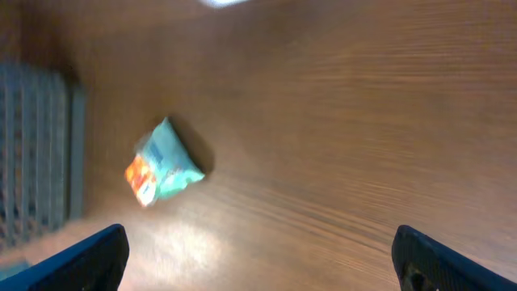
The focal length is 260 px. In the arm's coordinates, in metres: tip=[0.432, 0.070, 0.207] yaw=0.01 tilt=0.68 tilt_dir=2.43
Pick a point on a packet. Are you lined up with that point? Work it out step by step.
Packet: pixel (162, 170)
Where the gripper would land if lowered vertically: (360, 178)
Gap right in the picture: about -0.264 m
Gap up in the picture: about -0.004 m
Picture right, in the arm's axes = (cos(yaw), sin(yaw)) = (cos(0.01), sin(0.01)) = (1.000, 0.010)
Picture up, in the arm's axes = (-sin(yaw), cos(yaw)) = (-0.010, 1.000)
Move = gap right * picture right + gap up * picture up = -0.264 * (1.000, 0.010) + (-0.004) * (-0.010, 1.000) = (-0.264, -0.007) m
New position = tip + move = (0.432, 0.070) + (-0.264, -0.007) = (0.168, 0.063) m
Distance to move = sqrt((-0.264)^2 + (-0.007)^2) = 0.264 m
Lined up (within 0.02 m)? 0.264 >= 0.02, so no
